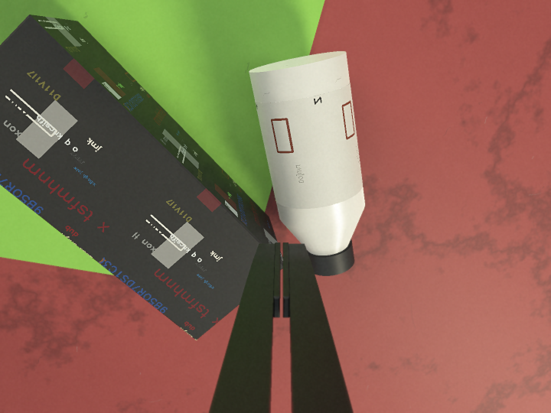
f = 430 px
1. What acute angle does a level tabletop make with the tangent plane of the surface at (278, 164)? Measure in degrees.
58 deg.
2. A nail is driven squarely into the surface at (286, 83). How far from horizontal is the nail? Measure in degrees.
65 deg.
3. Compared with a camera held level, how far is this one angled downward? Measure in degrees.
67 deg.
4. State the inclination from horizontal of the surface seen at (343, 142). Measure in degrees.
31 deg.
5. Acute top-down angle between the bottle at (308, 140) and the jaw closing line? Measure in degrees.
79 deg.
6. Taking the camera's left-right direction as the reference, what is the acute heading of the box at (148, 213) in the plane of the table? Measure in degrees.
49 deg.
